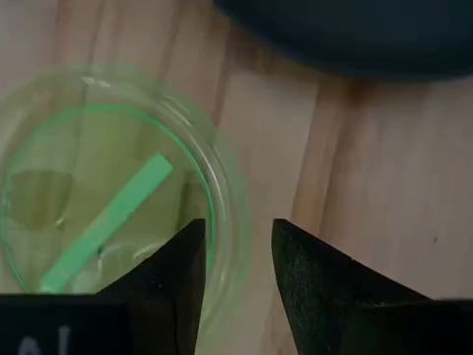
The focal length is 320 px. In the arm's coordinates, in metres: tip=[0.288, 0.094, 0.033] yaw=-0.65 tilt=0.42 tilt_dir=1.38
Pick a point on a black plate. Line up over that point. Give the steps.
Black plate: pixel (411, 39)
Where the gripper would land: (254, 223)
Offset right in the picture ~ 0.065 m
Offset up in the picture ~ 0.077 m
Picture right, in the arm's axes = (cos(yaw), sin(yaw)) = (cos(-0.65), sin(-0.65)) = (0.796, -0.605)
Picture up, in the arm's axes = (-sin(yaw), cos(yaw)) = (0.605, 0.796)
Move = offset right * picture right + offset up * picture up = 0.065 * (0.796, -0.605) + 0.077 * (0.605, 0.796) = (0.098, 0.022) m
New position = tip + move = (0.288, 0.094) + (0.098, 0.022) = (0.386, 0.116) m
Length of the move = sqrt(0.098**2 + 0.022**2) = 0.100 m
Lined up before the move (within 0.02 m)? 0.100 >= 0.02, so no
